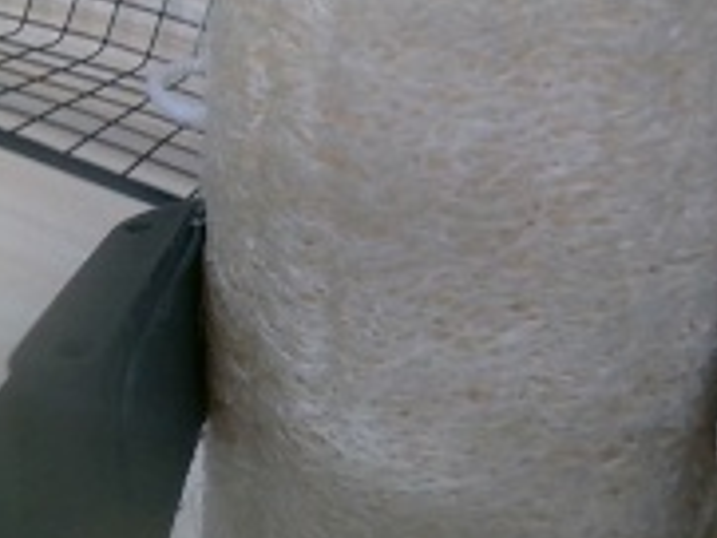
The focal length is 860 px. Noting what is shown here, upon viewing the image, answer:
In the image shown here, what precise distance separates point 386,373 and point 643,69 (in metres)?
0.034

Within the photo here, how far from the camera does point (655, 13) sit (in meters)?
0.067

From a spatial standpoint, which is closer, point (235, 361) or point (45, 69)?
point (235, 361)

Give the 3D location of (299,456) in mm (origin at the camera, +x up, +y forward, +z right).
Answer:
(-18, 83, -5)

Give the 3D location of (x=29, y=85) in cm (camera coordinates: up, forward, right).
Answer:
(5.6, 26.1, -10.0)

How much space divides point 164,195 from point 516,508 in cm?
12.2

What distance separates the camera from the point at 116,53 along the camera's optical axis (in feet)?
0.831

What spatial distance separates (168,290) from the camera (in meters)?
0.084

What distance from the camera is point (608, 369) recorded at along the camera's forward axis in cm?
7.6

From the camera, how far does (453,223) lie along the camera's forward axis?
72mm

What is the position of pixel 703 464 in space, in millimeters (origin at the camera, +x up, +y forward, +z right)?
(-19, 83, 33)

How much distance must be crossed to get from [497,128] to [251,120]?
0.073ft

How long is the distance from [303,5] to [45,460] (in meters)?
0.042

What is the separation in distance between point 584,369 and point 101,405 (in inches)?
1.59

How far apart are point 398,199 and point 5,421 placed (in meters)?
0.036

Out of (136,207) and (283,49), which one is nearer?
(283,49)

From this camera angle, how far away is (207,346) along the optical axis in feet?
0.299

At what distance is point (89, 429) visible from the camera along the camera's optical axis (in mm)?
68

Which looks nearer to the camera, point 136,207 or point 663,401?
point 663,401

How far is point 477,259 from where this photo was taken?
0.073 meters

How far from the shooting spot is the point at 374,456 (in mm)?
79
